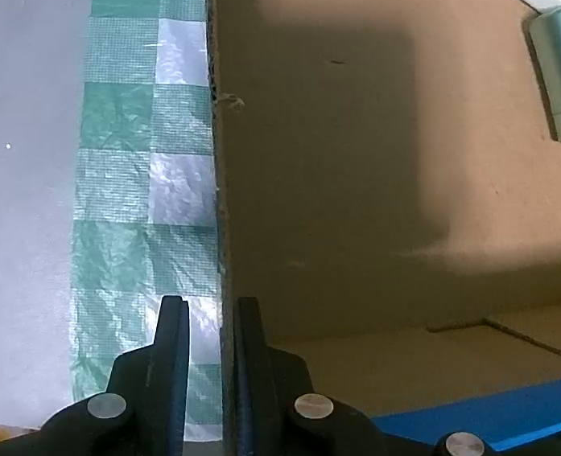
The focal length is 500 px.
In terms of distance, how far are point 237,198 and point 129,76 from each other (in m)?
0.070

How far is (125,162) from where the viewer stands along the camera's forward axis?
197 mm

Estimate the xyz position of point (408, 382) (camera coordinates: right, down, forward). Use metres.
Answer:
(0.044, 0.052, 0.156)

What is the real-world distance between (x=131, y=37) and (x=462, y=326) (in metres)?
0.198

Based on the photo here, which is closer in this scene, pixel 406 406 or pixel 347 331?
pixel 406 406

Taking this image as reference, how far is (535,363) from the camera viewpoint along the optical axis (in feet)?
0.516

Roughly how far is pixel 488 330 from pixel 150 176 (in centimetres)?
16.3

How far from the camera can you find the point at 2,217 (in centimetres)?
19.0

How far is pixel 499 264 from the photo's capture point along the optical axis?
0.223 meters

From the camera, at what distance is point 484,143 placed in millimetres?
220

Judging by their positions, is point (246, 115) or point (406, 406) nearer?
point (406, 406)

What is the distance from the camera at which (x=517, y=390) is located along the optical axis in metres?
0.129

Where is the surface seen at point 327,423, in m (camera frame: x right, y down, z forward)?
(0.009, 0.034, 0.081)

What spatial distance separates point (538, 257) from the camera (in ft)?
0.746

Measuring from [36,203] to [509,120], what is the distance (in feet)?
0.736

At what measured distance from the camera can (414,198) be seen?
0.705 ft

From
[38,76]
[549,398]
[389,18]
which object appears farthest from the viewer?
[389,18]

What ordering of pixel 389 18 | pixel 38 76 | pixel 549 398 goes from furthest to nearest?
pixel 389 18, pixel 38 76, pixel 549 398

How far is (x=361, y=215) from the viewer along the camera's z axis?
0.211 meters

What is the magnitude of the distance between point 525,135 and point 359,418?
195mm

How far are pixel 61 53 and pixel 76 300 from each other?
10.9 centimetres

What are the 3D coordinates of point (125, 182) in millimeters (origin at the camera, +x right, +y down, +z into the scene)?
(-64, -18, 197)
